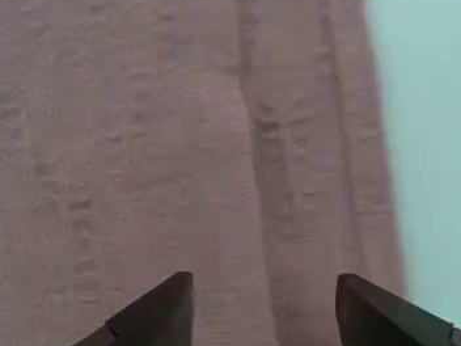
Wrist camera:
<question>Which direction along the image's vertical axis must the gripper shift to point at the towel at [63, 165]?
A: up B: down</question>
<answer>A</answer>
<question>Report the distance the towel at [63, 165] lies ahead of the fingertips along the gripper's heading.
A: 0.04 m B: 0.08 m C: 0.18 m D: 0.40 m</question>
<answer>A</answer>
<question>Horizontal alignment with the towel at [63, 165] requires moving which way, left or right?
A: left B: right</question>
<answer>A</answer>
